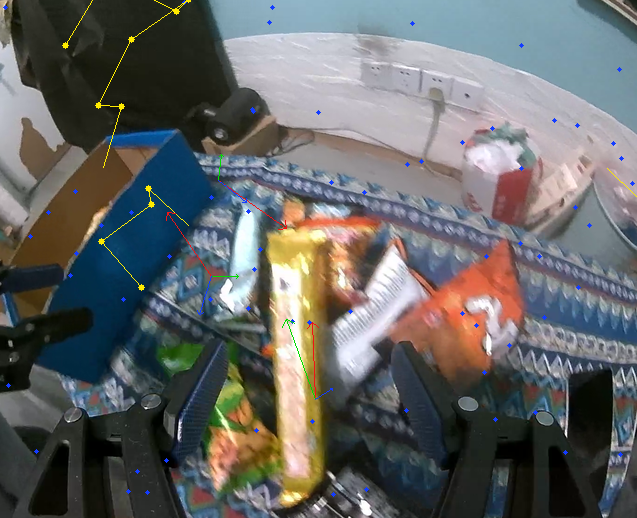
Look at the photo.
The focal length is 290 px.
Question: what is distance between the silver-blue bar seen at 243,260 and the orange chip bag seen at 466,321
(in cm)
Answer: 21.3 cm

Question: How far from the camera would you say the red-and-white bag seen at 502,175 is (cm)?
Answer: 50.3 cm

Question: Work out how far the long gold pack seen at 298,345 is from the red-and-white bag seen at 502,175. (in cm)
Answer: 56.4 cm

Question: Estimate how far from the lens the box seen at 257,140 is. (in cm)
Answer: 94.2 cm

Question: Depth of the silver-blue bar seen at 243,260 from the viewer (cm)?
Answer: 28.4 cm

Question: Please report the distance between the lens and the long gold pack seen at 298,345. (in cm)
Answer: 18.8 cm

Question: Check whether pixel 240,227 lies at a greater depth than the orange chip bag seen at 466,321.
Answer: Yes

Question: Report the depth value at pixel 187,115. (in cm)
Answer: 82.2 cm

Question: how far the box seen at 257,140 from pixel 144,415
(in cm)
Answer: 100.9 cm

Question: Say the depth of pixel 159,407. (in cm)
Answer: 6.6 cm

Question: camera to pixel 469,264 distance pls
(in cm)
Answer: 27.5 cm

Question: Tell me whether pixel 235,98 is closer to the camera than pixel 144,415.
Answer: No

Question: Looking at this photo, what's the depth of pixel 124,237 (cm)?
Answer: 25.8 cm

